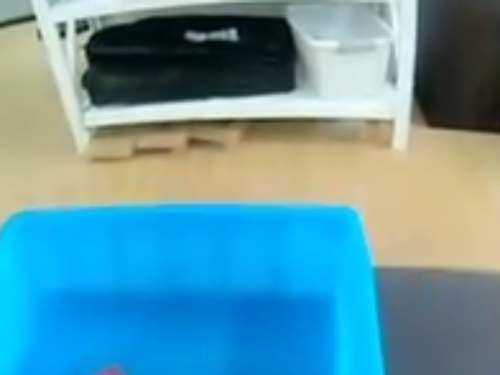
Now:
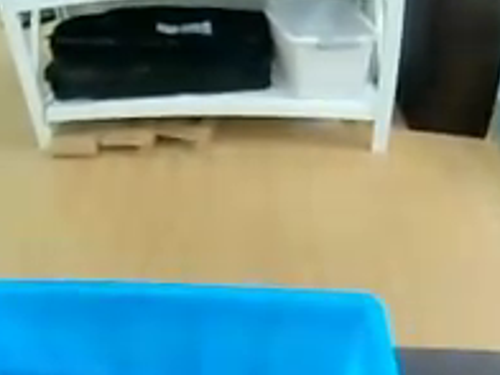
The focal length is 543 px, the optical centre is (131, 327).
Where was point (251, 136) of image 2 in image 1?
[278, 137]
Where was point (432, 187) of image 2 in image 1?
[451, 181]
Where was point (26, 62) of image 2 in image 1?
[63, 70]
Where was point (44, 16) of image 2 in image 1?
[79, 26]
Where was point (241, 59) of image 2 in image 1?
[266, 64]
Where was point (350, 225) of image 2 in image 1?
[373, 218]
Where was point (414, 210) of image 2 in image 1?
[434, 202]
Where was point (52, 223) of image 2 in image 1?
hidden
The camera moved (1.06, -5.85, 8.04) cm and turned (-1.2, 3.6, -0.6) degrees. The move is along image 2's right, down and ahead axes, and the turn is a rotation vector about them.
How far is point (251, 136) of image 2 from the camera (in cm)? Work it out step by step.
In image 1: (278, 137)
Lens distortion: too large to triangulate
Estimated depth ≈ 164.2 cm
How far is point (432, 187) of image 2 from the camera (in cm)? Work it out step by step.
In image 1: (451, 181)
Lens distortion: too large to triangulate
Estimated depth ≈ 140.0 cm
